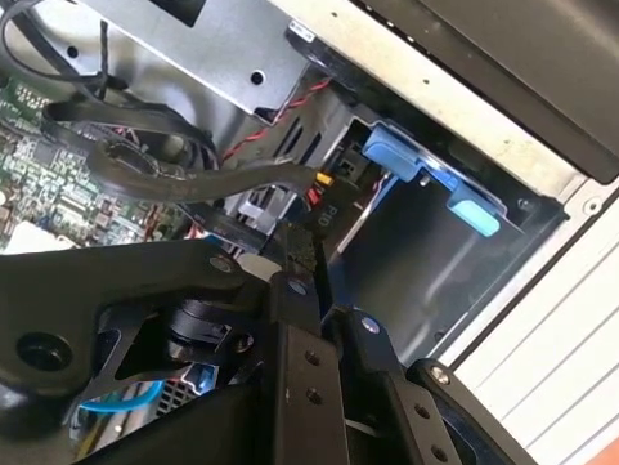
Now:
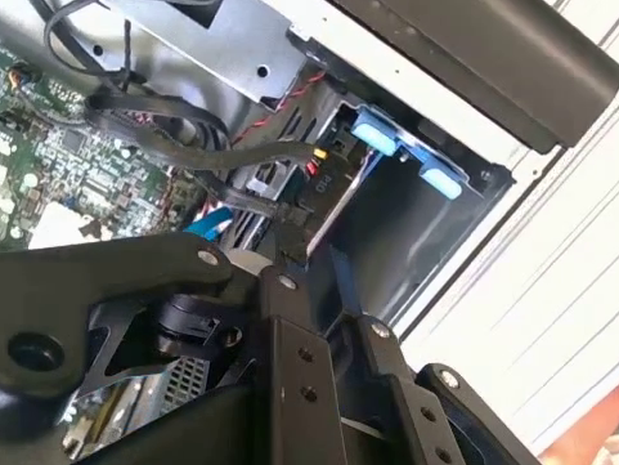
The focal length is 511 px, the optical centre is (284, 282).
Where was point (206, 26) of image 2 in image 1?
[190, 23]
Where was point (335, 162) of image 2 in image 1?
[342, 190]
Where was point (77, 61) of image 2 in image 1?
[48, 64]
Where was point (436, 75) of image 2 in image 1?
[475, 86]
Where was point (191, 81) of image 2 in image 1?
[177, 87]
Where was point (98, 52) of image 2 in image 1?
[72, 54]
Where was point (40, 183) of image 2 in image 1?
[9, 200]
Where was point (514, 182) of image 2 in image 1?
[566, 217]
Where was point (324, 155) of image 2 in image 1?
[329, 180]
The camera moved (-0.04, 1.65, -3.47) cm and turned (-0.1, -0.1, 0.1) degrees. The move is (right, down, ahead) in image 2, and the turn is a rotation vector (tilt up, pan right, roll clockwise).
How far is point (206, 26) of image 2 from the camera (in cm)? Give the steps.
Same point in image 1: (190, 23)
Lens distortion: small
Corrected for the turn = (190, 23) rotated by (0.1, 0.1, -0.1) degrees = (190, 22)
Disparity in x = 190 - 206 = -16 px
Pixels from centre = 190 - 284 = -94 px
Depth = (focal length × move right - pixels from centre × move ahead) / disparity = (511 × (-0.04) - (-94) × (-3.47)) / (-16) = (-20.44 - 326.18) / (-16) = -346.62 / (-16) = 21.7 cm
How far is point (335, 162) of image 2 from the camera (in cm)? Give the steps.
Same point in image 1: (342, 190)
Lens distortion: small
Corrected for the turn = (342, 190) rotated by (0.1, 0.1, -0.1) degrees = (343, 189)
Disparity in y = 189 - 162 = 27 px
Pixels from centre = 189 - 282 = -93 px
Depth = (focal length × move down - pixels from centre × move ahead) / disparity = (511 × 1.65 - (-93) × (-3.47)) / 27 = (843.15 - 322.71) / 27 = 520.44 / 27 = 19.3 cm
